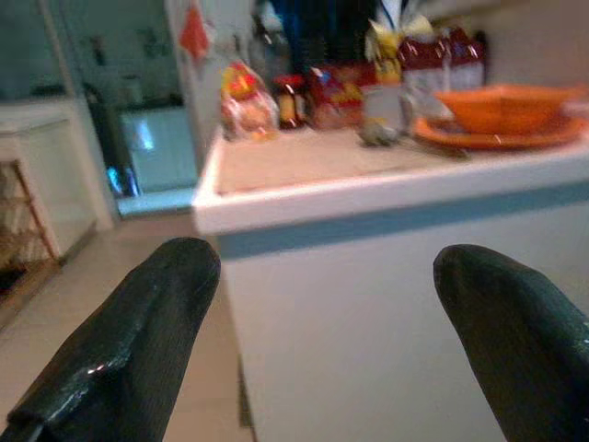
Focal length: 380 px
Input: Roughly how far is point (535,132) from point (363,331) in the actual scene?
Output: 370 millimeters
Input: Let me know the depth of point (295,62).
Output: 880 millimeters
Input: Need depth of point (363,331) from the camera.
Output: 507 millimeters
Input: What's the distance from my viewpoint to point (259,65)?
Output: 796 millimeters
Input: Kindly provide the distance between point (352,32) and point (259,65).
Output: 253 millimeters
Input: Check which of point (535,132) and point (352,32) is farther from the camera.
Output: Point (352,32)
